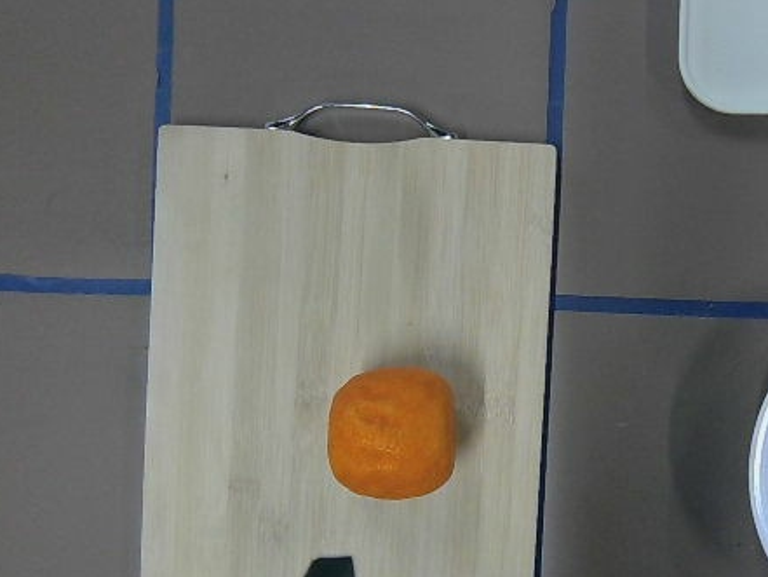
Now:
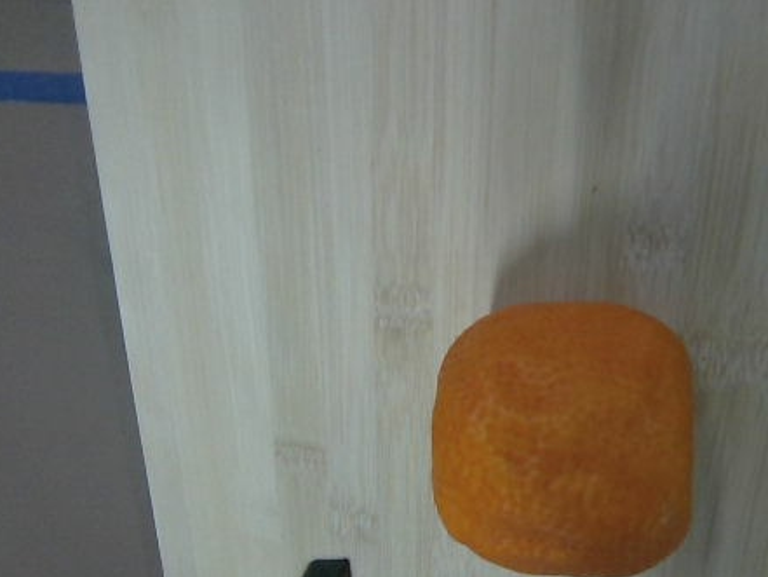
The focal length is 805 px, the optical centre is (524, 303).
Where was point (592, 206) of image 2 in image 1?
[409, 332]
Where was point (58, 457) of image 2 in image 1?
[75, 514]
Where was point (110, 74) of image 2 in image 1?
[168, 275]
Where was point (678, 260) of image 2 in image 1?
[450, 357]
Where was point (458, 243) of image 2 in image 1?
[343, 353]
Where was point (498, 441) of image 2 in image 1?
[362, 421]
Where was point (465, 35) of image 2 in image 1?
[350, 256]
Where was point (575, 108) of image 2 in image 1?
[399, 287]
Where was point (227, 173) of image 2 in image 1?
[224, 323]
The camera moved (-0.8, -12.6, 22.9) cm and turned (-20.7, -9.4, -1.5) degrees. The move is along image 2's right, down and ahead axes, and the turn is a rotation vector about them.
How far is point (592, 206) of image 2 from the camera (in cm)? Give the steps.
Match in image 1: (409, 332)
Lens distortion: small
Without the rotation = (409, 332) rotated by (20.7, 9.4, 1.5) degrees = (544, 31)
Disparity in y = 31 − 206 = -175 px
Pixels from centre = 31 − 303 = -272 px
Depth = (focal length × move down − pixels from centre × move ahead) / disparity = (805 × (-12.6) − (-272) × 22.9) / (-175) = (-10143 − (-6228.8)) / (-175) = -3914.2 / (-175) = 22.4 cm
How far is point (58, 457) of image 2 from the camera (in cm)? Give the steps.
Match in image 1: (75, 514)
Lens distortion: small
Without the rotation = (75, 514) rotated by (20.7, 9.4, 1.5) degrees = (243, 204)
Disparity in y = 204 − 457 = -253 px
Pixels from centre = 204 − 303 = -99 px
Depth = (focal length × move down − pixels from centre × move ahead) / disparity = (805 × (-12.6) − (-99) × 22.9) / (-253) = (-10143 − (-2267.1)) / (-253) = -7875.9 / (-253) = 31.1 cm
